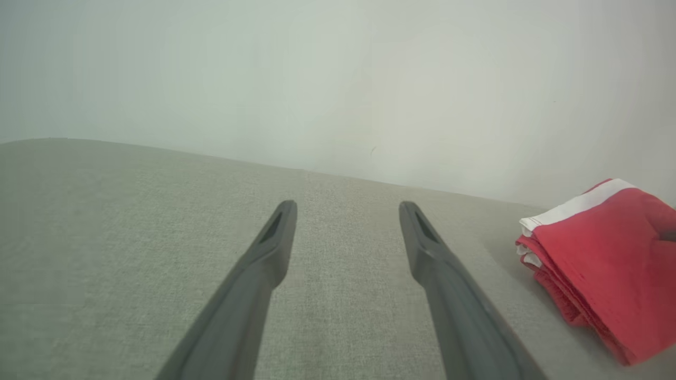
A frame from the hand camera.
Is pixel <583, 61> at less than 0.3 metres from the camera? (yes/no)
No
what depth is the garment at <608, 248> at
[meters]
0.249 metres
Pixel <252, 149> is how far from the garment at <608, 248> (meters)?
0.578 metres
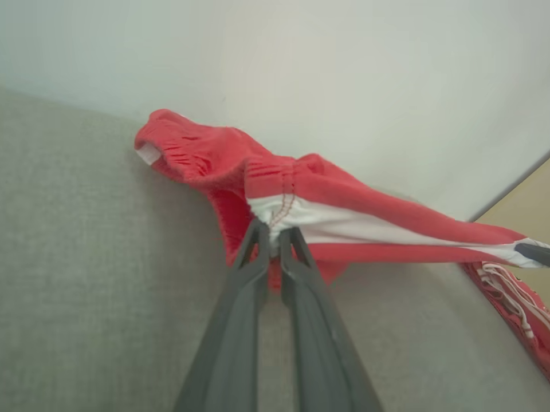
Is pixel <110, 107> at less than 0.91 metres from the camera? (yes/no)
Yes
what depth is pixel <221, 264> at
[meters]
0.190 metres
Pixel <221, 264> is how far from pixel <264, 115> (meters)?
0.403 metres
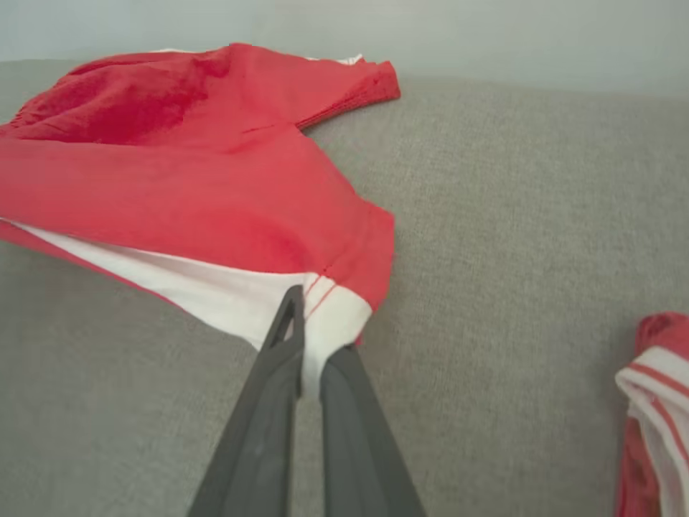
Is pixel <438, 69> at less than 1 metre from the camera? (yes/no)
Yes
what depth is pixel <426, 275> at
[meters]
0.198 metres
Pixel <198, 128> is how far from pixel <53, 274> (meters)?
0.157 metres
